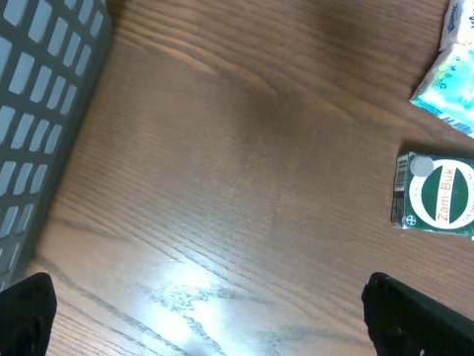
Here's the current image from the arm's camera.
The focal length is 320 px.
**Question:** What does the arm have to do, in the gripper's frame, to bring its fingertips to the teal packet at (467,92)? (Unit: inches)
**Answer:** Right: 8.3 inches, up: 0.9 inches and forward: 7.4 inches

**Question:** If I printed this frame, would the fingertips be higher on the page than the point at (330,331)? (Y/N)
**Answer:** Y

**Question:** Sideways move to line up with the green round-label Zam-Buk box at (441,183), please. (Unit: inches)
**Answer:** Right: 7.5 inches

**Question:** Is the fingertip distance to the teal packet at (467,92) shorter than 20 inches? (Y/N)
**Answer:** Y

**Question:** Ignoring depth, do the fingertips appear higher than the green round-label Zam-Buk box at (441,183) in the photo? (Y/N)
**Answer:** N

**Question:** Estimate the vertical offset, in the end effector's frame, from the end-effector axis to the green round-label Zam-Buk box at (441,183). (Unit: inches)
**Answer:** Down: 1.7 inches

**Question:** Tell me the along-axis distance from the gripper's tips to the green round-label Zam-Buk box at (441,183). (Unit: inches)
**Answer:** ~6.2 inches

